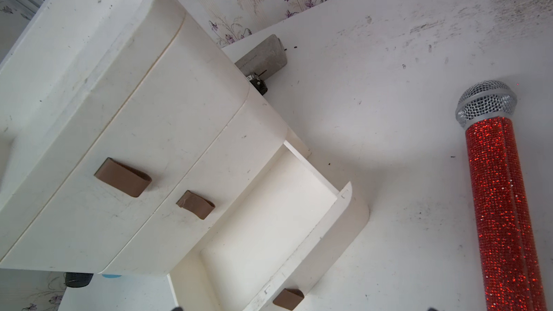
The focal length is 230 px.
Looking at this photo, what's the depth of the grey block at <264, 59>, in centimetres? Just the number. 46.2
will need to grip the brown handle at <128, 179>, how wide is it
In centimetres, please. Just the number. 2.3
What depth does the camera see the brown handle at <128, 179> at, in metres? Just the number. 0.208
